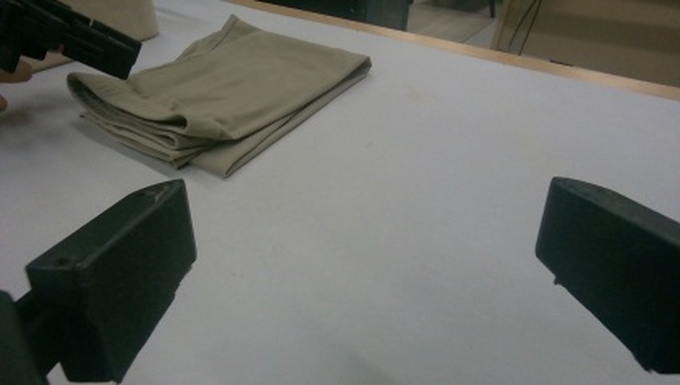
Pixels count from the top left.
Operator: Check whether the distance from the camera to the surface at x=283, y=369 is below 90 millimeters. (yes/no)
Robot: no
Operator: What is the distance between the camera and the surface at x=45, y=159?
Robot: 257 millimeters
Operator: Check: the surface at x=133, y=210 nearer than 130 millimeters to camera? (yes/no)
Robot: yes
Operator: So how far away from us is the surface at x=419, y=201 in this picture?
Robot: 225 millimeters
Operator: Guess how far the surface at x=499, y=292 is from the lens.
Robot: 174 millimeters
